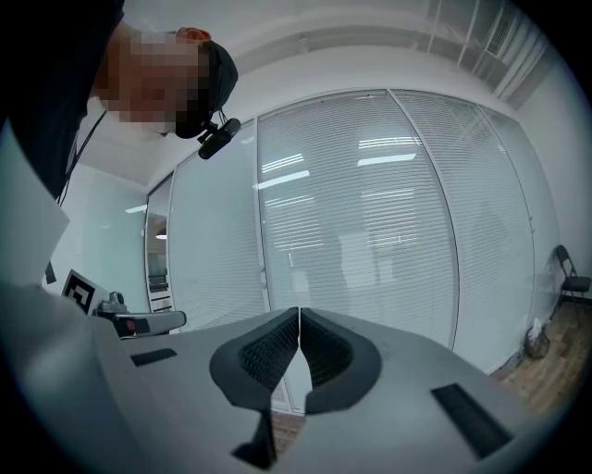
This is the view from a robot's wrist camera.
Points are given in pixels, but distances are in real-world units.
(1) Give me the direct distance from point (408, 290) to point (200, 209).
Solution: Roughly 144.2 cm.
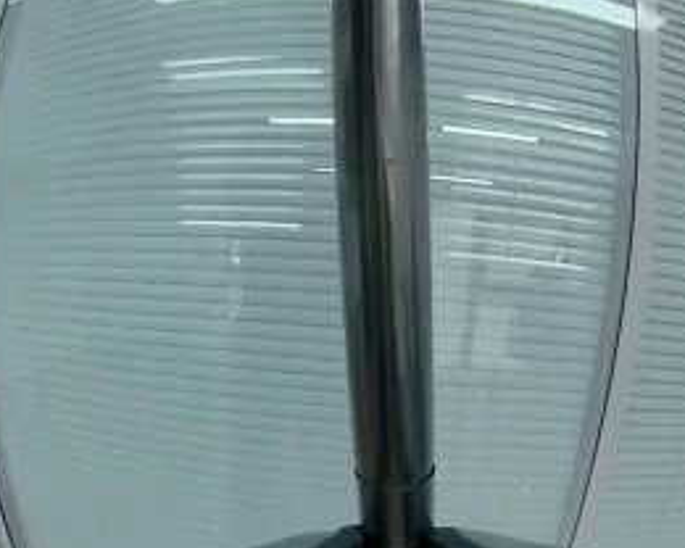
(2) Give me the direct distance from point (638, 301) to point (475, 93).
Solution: Roughly 33.6 cm.
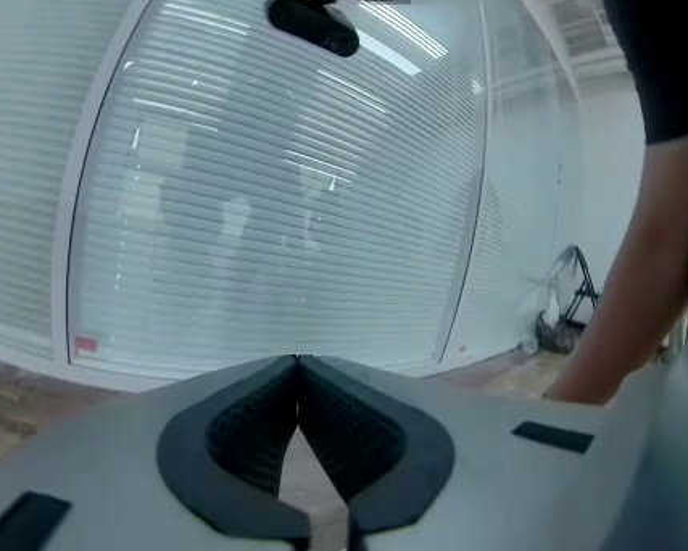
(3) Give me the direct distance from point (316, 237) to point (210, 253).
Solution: Roughly 22.7 cm.
